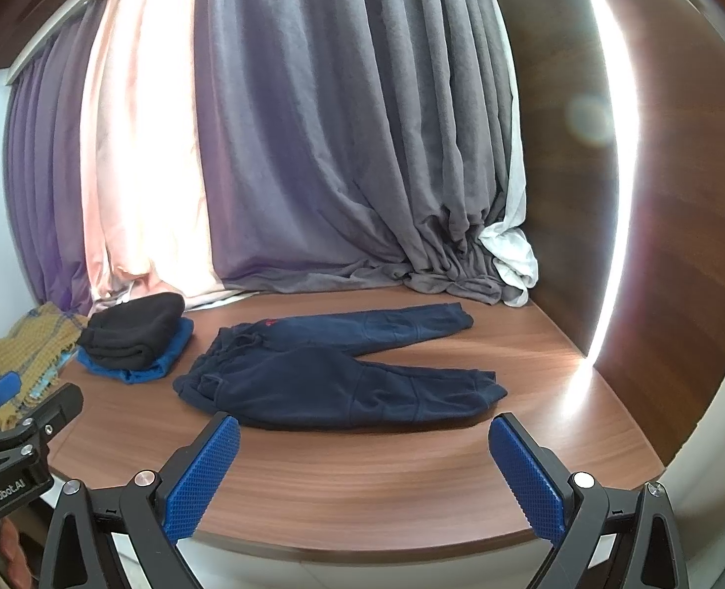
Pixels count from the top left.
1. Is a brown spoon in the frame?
Nope.
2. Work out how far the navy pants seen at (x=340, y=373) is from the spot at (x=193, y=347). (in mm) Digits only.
331
